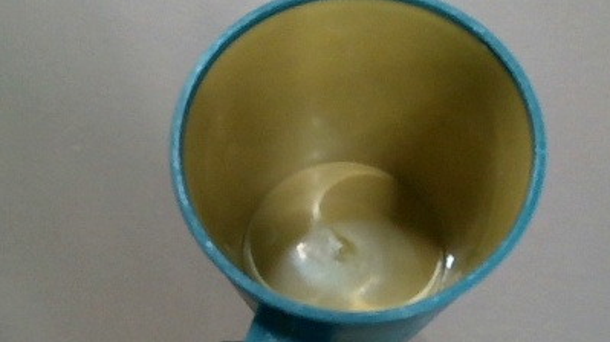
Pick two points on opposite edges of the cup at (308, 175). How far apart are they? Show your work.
True span ~ 7.1 cm
Edges: (200, 60), (437, 313)
Span in pixels = sqrt((437 - 200)**2 + (313 - 60)**2) = 347 px
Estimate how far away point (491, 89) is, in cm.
13.3
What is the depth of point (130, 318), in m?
0.321
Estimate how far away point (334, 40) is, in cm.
14.6
